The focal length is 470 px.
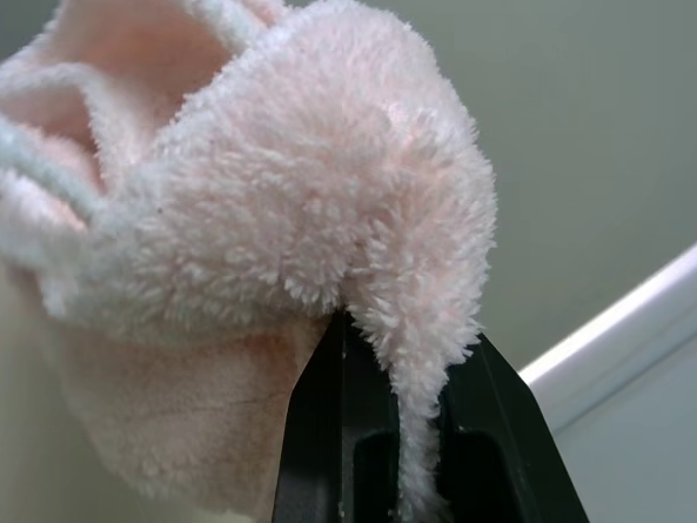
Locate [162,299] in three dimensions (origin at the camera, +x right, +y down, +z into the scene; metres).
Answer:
(-0.026, 0.005, 0.066)

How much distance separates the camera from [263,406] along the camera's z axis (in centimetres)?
9.4

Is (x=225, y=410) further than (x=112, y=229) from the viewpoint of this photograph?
Yes

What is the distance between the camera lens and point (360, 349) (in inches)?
2.72

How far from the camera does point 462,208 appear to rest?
0.069 m

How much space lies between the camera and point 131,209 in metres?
0.062

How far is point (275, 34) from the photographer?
65 mm

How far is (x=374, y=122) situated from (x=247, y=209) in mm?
21

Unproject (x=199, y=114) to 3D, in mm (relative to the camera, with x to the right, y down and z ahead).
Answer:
(-20, -20, 63)

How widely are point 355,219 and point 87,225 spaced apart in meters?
0.039

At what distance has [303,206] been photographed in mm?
66

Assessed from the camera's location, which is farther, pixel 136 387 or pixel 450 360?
pixel 136 387

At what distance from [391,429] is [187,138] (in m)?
0.047

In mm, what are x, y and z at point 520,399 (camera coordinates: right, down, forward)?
(25, 20, 67)

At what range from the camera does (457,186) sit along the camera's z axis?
0.227 ft

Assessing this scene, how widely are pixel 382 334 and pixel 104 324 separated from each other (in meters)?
0.043

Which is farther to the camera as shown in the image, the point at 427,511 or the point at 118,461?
the point at 118,461

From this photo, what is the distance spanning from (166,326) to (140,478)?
55mm

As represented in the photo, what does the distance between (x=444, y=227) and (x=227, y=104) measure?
0.115ft

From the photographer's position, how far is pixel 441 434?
66mm

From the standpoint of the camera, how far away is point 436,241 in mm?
68
